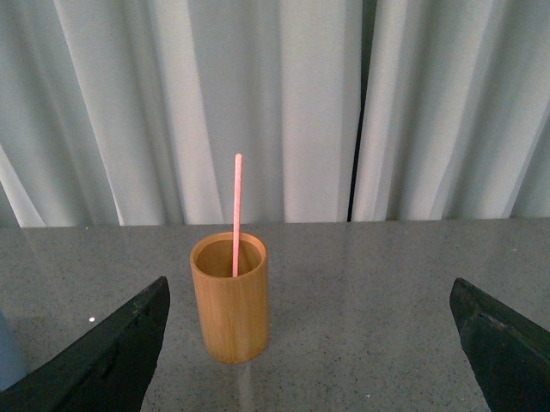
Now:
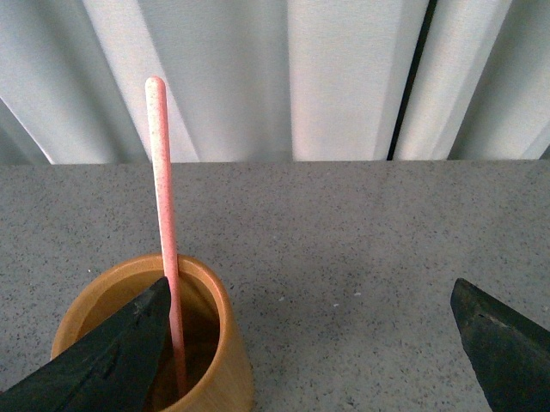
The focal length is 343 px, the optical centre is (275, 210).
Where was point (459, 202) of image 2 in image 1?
[390, 242]
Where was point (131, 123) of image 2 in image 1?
[180, 198]
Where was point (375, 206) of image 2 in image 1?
[338, 245]
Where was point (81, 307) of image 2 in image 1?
[199, 250]
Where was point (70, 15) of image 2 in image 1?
[159, 135]
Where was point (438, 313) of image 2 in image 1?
[377, 295]
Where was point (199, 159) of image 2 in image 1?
[224, 221]
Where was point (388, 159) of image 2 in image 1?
[347, 220]
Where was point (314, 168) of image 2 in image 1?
[299, 226]
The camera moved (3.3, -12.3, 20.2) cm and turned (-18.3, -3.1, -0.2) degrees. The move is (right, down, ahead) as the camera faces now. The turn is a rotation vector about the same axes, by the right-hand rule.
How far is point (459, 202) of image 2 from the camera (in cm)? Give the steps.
Match in image 1: (390, 242)
Lens distortion: small
Without the rotation = (390, 242) rotated by (18.3, 3.1, 0.2) degrees = (414, 131)
Disparity in y = 131 - 202 = -71 px
Pixels from centre = 131 - 210 = -79 px
Depth = (focal length * move down - pixels from centre * move ahead) / disparity = (343 * (-12.3) - (-79) * 20.2) / (-71) = (-4218.9 - (-1595.8)) / (-71) = -2623.1 / (-71) = 36.9 cm
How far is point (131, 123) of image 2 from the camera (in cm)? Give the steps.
Match in image 1: (180, 198)
Lens distortion: small
Without the rotation = (180, 198) rotated by (18.3, 3.1, 0.2) degrees = (195, 84)
Disparity in x = 195 - 131 = 64 px
Pixels from centre = 195 - 275 = -80 px
Depth = (focal length * move right - pixels from centre * move ahead) / disparity = (343 * 3.3 - (-80) * 20.2) / 64 = (1131.9 - (-1616)) / 64 = 2747.9 / 64 = 42.9 cm
